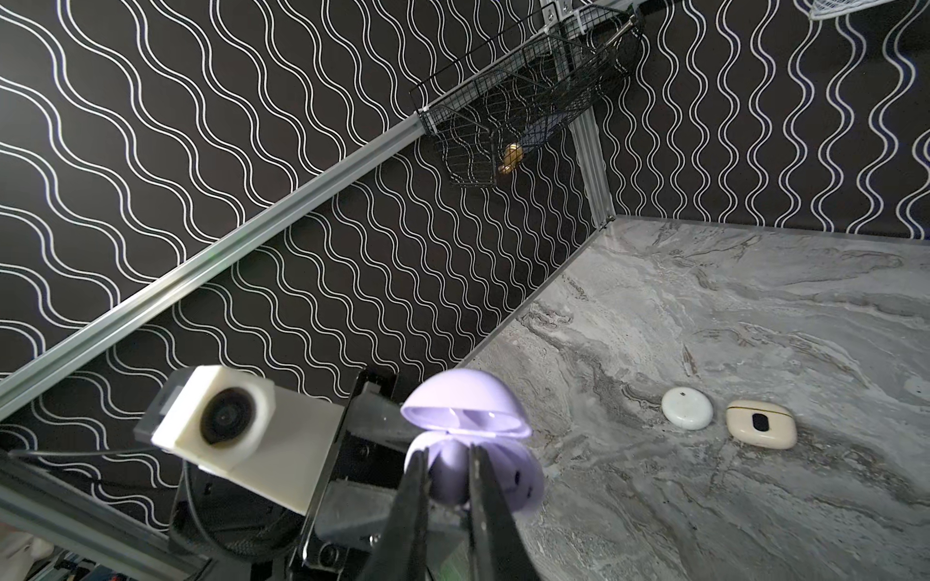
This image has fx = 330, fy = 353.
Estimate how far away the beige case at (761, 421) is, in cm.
33.0
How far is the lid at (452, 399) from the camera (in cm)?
11.5
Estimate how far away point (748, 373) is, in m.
0.398
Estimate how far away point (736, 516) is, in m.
0.312
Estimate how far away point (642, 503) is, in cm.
35.1
